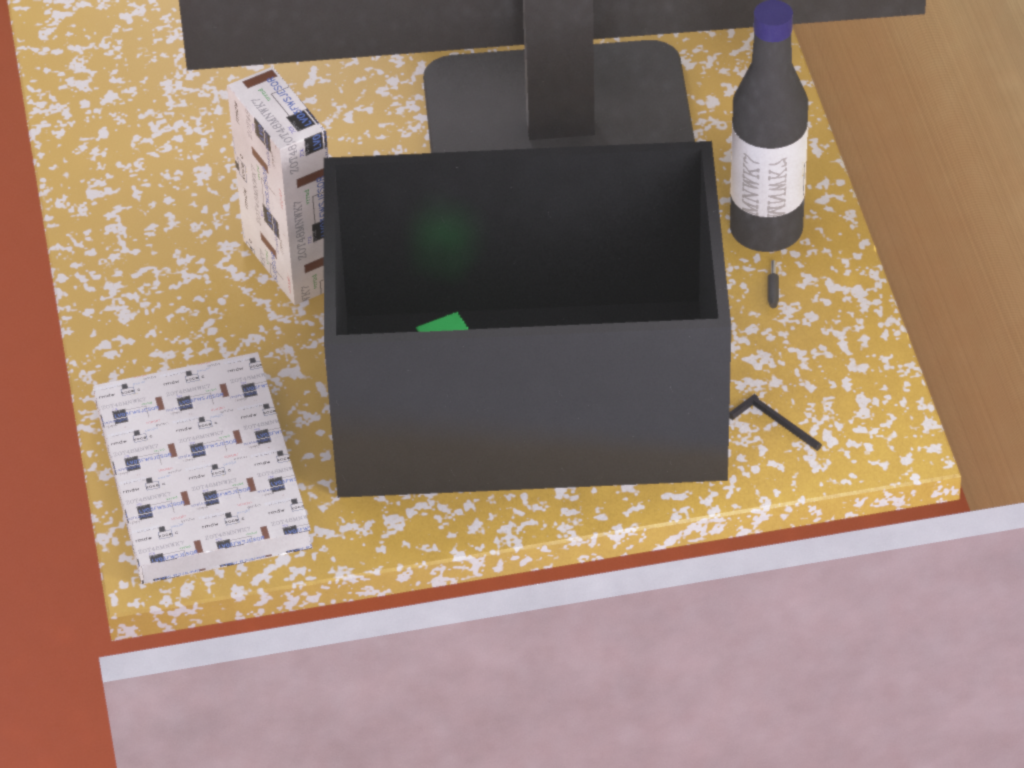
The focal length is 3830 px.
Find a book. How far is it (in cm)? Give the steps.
Pixel: (201, 468)
Edge pixels: (117, 488), (285, 446)
Span in the image = √((285 - 117)² + (488 - 446)²) = 173 px
Physical span ≈ 13.4 cm
Depth = focal length · physical span / span in the image = 3830 · 13.4 / 173 = 296.7 cm
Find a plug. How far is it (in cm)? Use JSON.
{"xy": [773, 286], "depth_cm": 307.1}
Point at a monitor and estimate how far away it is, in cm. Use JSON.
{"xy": [507, 84], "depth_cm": 324.2}
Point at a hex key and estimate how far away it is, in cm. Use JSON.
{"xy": [775, 417], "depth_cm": 297.9}
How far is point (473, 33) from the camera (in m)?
3.138
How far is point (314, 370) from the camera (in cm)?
303.3
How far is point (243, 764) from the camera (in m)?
2.436
